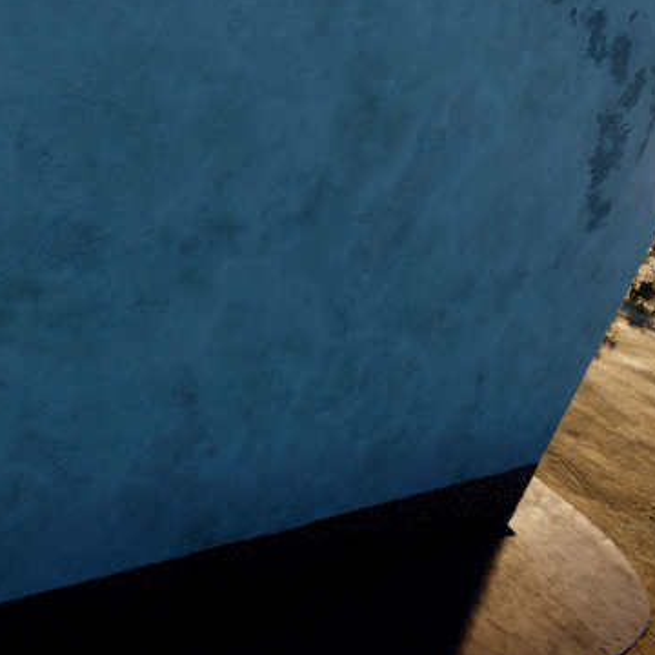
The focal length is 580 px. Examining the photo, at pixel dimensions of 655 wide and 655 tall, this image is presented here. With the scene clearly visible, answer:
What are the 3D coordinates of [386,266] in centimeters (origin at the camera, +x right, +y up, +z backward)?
(32, 35, -320)

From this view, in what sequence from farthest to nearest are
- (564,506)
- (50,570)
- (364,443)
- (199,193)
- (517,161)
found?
(564,506)
(364,443)
(517,161)
(50,570)
(199,193)

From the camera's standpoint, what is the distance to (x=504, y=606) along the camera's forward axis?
209 inches

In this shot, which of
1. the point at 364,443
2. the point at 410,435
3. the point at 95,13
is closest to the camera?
the point at 95,13

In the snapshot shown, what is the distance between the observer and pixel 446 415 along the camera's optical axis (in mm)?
4462

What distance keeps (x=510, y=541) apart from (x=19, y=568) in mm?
4826

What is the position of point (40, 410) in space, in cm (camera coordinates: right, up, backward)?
(-114, -32, -230)

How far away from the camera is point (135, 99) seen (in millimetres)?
1891

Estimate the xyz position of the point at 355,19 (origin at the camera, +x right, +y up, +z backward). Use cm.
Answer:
(12, 128, -228)

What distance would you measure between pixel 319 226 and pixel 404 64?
2.77 feet

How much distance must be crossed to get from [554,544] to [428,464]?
260 cm

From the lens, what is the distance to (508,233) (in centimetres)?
381

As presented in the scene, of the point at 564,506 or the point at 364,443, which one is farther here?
the point at 564,506

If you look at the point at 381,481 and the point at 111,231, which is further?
the point at 381,481

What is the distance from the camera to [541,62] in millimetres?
3172

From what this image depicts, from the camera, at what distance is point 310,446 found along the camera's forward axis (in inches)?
141

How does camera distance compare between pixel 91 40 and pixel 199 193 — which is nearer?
pixel 91 40

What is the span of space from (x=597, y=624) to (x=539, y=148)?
4.22 metres

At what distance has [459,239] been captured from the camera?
3500 millimetres

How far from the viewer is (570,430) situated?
377 inches

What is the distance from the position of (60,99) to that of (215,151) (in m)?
0.62

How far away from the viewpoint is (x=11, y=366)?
212 centimetres

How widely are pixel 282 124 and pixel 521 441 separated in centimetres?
420
